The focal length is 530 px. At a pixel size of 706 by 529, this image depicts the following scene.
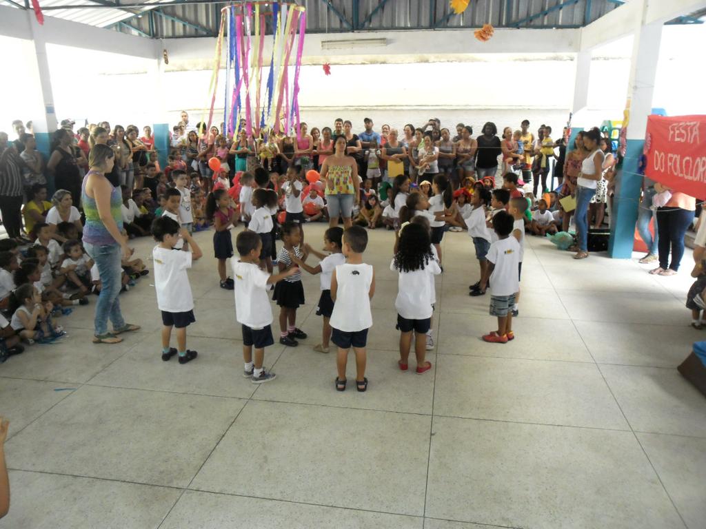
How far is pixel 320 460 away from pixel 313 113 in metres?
12.4

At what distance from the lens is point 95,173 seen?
4059 millimetres

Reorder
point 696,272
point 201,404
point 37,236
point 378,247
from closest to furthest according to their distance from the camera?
1. point 201,404
2. point 696,272
3. point 37,236
4. point 378,247

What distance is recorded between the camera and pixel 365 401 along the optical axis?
3.65m

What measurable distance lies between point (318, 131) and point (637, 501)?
31.5ft

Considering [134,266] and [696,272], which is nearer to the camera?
[696,272]

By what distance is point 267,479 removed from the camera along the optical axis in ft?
9.46

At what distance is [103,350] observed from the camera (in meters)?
4.49

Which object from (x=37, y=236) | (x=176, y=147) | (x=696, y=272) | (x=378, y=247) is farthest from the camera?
(x=176, y=147)

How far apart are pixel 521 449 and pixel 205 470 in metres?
1.83

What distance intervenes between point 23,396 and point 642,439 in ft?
13.6

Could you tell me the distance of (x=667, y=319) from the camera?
16.8ft

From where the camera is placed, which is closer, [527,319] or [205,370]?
[205,370]

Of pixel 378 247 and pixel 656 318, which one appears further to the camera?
pixel 378 247

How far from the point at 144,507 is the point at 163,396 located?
44.2 inches

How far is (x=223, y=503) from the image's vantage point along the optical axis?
2.73 m

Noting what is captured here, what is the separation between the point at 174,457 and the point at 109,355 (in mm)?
1698

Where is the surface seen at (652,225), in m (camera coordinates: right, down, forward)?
(4.21, -0.55, 7.45)

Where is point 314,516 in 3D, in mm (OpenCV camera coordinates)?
(-193, 1253, 2625)

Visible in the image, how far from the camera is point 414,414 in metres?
3.50

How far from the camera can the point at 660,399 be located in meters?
3.68

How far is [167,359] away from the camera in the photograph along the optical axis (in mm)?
4289

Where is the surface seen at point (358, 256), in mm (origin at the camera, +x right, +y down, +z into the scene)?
(35, -54, 3592)
